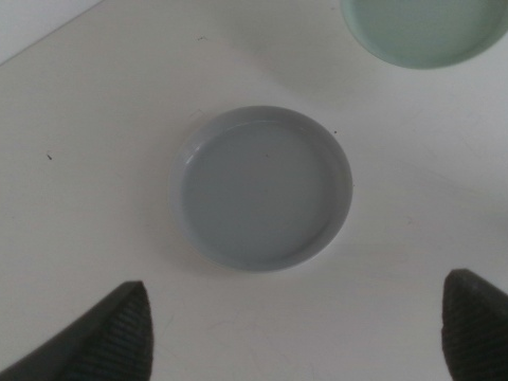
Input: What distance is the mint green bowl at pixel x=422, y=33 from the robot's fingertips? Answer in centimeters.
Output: Estimated at 43.2 cm.
